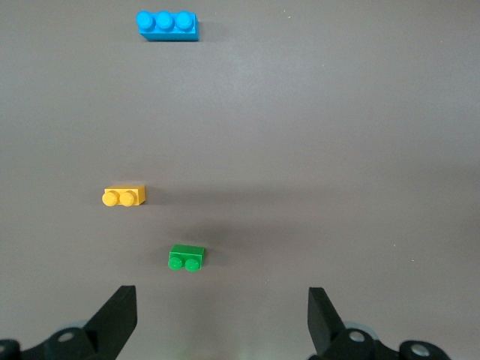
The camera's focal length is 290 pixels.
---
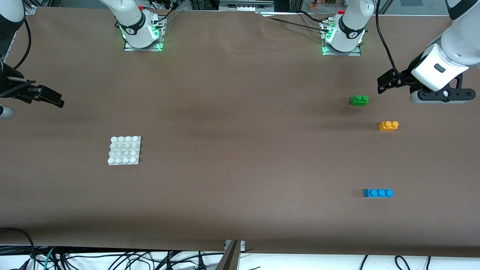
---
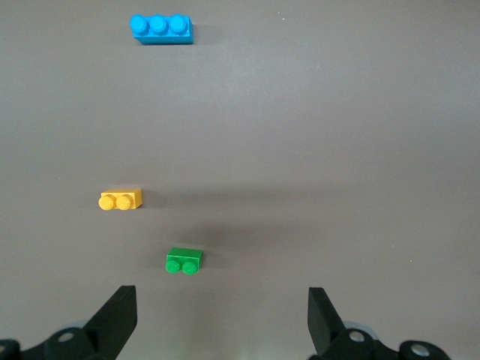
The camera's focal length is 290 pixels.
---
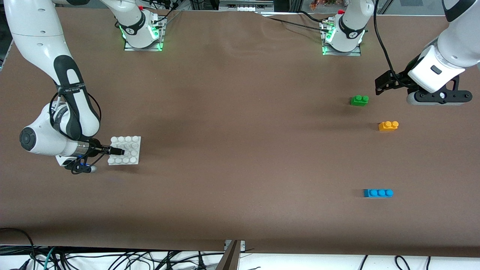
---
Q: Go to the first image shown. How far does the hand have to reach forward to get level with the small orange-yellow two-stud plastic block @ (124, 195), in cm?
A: 36.0 cm
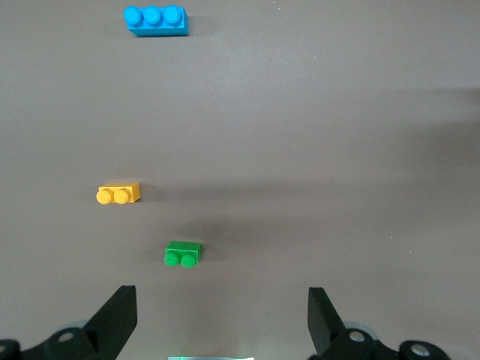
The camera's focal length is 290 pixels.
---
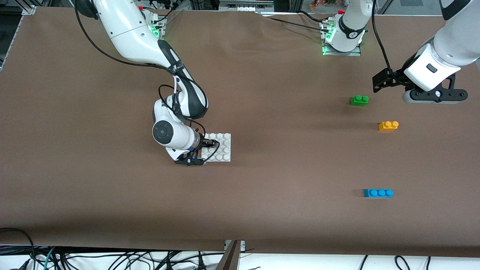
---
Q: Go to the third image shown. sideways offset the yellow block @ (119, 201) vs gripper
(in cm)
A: left: 21.1 cm
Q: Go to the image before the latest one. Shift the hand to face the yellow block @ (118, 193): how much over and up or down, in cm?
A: left: 21.2 cm, up: 1.2 cm
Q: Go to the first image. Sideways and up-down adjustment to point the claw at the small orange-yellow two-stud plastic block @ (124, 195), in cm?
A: left: 20.3 cm, up: 0.9 cm
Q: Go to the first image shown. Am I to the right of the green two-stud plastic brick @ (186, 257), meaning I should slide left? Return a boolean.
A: true
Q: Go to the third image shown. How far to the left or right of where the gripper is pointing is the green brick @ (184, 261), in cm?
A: left: 10.1 cm
